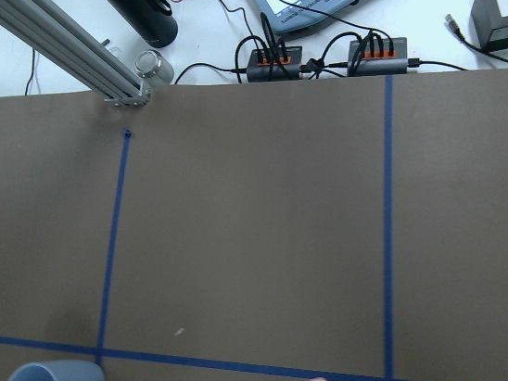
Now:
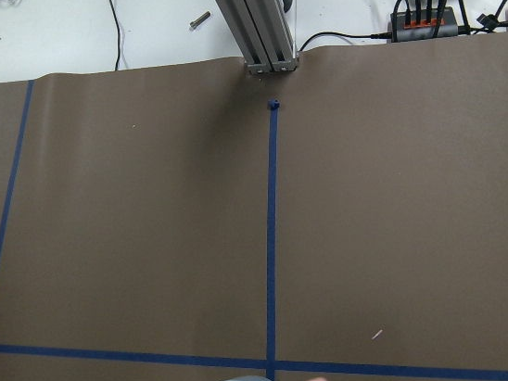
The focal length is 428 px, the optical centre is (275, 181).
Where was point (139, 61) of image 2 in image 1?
[48, 81]
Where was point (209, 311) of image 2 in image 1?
[58, 306]
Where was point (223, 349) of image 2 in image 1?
[65, 337]
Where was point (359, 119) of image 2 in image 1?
[191, 149]
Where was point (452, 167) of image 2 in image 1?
[256, 195]
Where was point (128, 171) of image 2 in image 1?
[10, 185]
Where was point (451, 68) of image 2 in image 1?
[269, 109]
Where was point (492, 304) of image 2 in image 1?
[267, 311]
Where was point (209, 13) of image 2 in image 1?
[108, 40]
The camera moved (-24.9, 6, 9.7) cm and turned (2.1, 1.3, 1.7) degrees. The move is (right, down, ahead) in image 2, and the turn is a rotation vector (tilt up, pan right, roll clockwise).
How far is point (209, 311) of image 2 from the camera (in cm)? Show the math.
Same point in image 1: (58, 306)
Lens distortion: small
With the camera's turn undone = (58, 306) rotated by (-2.1, -1.3, -1.7) degrees = (47, 332)
Shift in x = 47 - 209 = -162 px
Pixels from centre = 47 - 275 = -228 px
Depth = (focal length * move right - pixels from centre * move ahead) / shift = (428 * (-24.9) - (-228) * 9.7) / (-162) = (-10657.2 - (-2211.6)) / (-162) = -8445.6 / (-162) = 52.1 cm
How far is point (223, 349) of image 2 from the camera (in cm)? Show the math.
Same point in image 1: (65, 337)
Lens distortion: small
With the camera's turn undone = (65, 337) rotated by (-2.1, -1.3, -1.7) degrees = (55, 363)
Shift in x = 55 - 223 = -168 px
Pixels from centre = 55 - 275 = -220 px
Depth = (focal length * move right - pixels from centre * move ahead) / shift = (428 * (-24.9) - (-220) * 9.7) / (-168) = (-10657.2 - (-2134)) / (-168) = -8523.2 / (-168) = 50.7 cm
